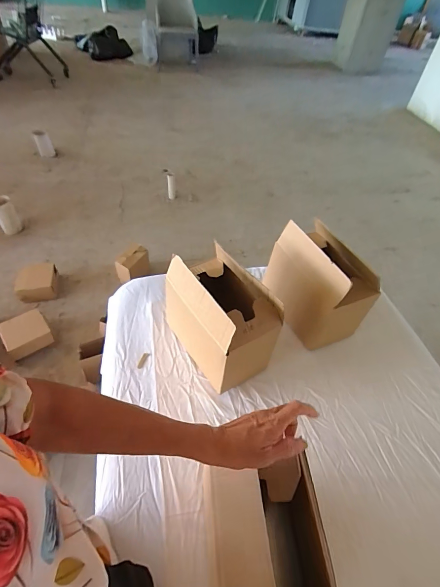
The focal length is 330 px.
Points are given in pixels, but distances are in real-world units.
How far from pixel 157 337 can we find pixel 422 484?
61.8cm

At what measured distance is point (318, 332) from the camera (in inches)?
30.16

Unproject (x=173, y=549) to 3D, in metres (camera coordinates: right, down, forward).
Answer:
(-0.073, 0.404, 0.513)

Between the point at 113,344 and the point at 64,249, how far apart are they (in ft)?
4.691

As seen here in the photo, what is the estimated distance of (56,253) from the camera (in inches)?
76.63

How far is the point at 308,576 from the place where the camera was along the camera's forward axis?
50.2 centimetres

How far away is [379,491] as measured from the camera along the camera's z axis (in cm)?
60.1

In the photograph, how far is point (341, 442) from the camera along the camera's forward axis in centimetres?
65.0

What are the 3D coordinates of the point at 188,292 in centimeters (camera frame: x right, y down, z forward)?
(-6.2, -0.1, 63.6)

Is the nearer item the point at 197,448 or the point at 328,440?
the point at 197,448

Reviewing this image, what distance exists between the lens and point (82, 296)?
173.8 centimetres

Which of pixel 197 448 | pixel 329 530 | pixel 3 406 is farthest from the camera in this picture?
pixel 329 530

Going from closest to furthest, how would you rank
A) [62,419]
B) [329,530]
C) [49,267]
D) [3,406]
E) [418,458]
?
[3,406]
[62,419]
[329,530]
[418,458]
[49,267]

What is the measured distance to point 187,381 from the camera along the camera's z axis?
712 mm

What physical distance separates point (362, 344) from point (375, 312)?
101 mm

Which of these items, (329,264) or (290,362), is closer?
(329,264)

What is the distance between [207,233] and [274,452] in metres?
1.938

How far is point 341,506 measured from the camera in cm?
57.7

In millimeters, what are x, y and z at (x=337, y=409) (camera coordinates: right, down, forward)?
(251, 247, 696)

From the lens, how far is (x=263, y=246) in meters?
2.122

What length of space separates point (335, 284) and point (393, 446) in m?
0.344

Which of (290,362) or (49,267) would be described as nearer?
(290,362)

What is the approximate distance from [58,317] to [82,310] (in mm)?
118
